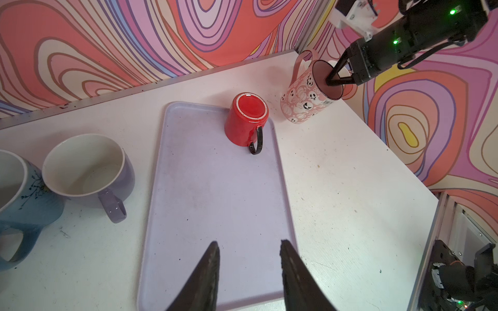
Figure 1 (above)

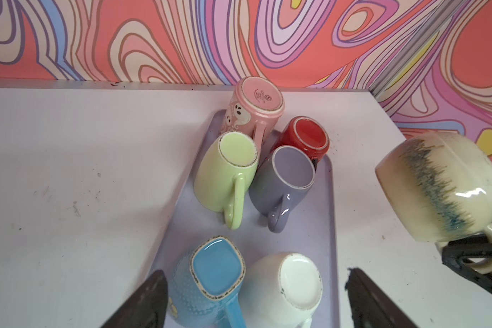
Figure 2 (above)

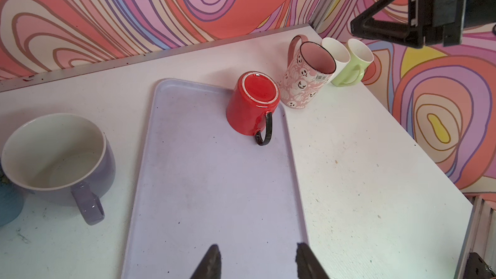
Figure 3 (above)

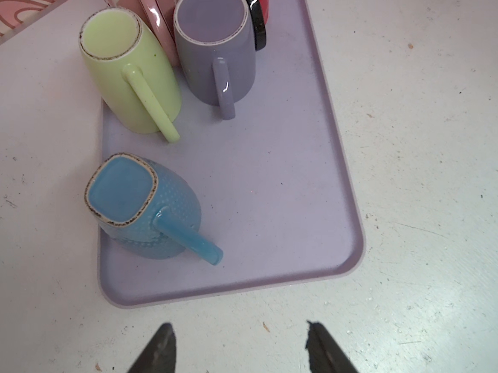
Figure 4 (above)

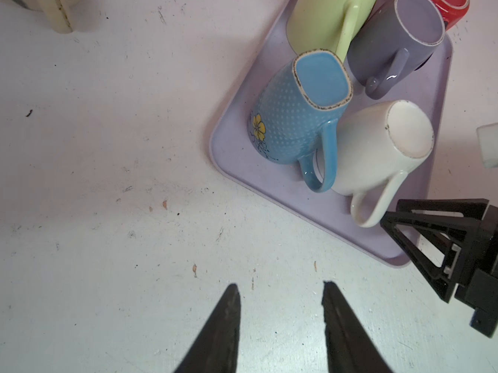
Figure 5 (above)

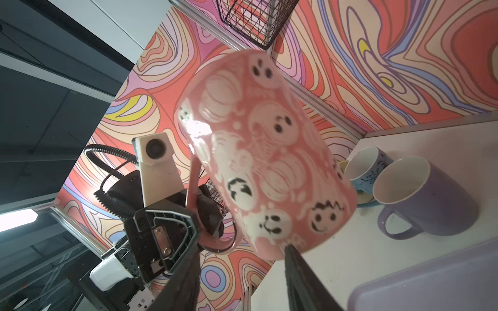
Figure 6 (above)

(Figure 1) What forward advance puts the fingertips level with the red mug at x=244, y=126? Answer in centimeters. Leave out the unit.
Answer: 28.8
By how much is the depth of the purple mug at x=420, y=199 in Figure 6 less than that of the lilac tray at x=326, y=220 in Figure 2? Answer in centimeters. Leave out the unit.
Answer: 19.8
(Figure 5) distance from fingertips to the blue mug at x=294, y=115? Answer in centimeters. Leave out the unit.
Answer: 13.5
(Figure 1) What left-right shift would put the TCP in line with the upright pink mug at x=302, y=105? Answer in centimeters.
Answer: right: 11.7
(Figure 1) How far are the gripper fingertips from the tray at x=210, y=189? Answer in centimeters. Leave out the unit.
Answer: 26.9
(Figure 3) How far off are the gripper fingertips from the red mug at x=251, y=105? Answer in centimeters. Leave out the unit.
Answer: 28.4
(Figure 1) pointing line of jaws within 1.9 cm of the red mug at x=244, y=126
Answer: No.
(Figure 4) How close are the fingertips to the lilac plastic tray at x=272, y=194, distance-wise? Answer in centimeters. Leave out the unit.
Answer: 22.2
